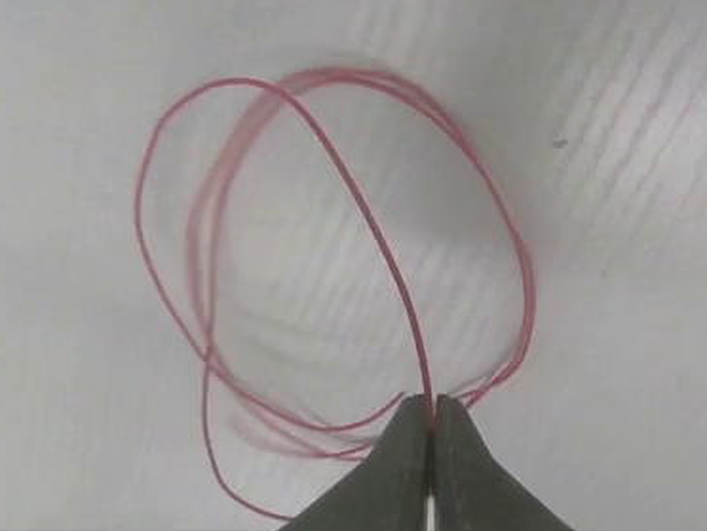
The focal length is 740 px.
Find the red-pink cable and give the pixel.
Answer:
(373, 225)

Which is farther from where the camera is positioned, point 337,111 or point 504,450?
point 504,450

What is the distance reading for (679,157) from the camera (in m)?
0.178

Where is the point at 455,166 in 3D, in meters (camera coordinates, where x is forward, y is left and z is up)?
(0.189, -0.026, 0.025)

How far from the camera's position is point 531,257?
0.193m

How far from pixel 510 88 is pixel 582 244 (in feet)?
0.143

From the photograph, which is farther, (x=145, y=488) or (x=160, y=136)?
(x=145, y=488)

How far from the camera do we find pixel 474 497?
0.092 meters

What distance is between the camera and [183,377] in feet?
0.734

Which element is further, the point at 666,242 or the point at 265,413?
the point at 265,413

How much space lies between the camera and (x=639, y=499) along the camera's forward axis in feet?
0.690

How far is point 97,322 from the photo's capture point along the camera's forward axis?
223 mm

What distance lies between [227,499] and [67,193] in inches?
4.07

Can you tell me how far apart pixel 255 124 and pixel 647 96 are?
0.097 meters

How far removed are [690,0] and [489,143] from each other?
0.056m

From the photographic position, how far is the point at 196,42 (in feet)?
0.629

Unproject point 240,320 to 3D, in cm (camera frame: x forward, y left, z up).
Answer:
(21.4, 3.1, -1.6)

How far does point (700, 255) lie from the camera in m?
0.185
